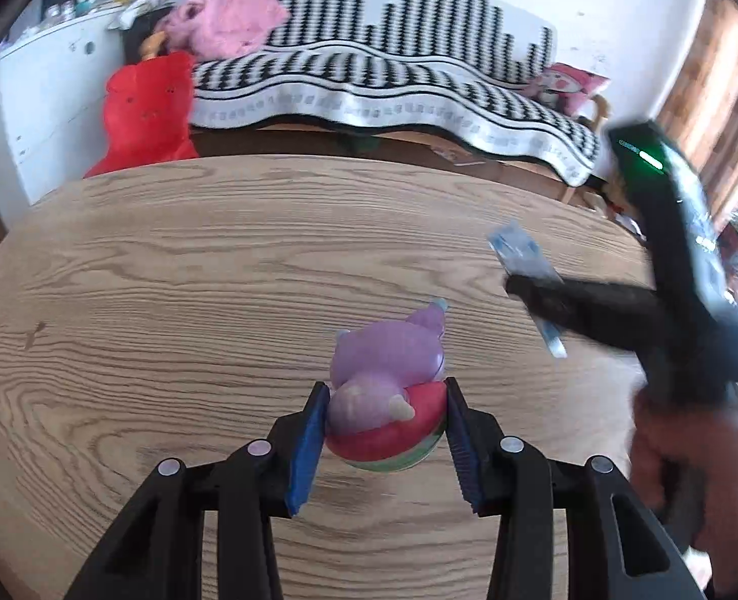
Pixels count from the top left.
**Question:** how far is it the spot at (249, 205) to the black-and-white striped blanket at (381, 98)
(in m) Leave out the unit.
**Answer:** 0.673

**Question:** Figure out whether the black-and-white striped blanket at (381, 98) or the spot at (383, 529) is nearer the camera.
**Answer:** spot at (383, 529)

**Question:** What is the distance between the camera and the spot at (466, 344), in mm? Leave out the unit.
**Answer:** 229

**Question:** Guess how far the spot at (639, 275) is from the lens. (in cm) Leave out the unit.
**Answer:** 35.1

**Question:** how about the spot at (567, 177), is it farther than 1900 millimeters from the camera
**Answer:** no

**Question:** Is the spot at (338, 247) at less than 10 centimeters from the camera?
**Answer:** no

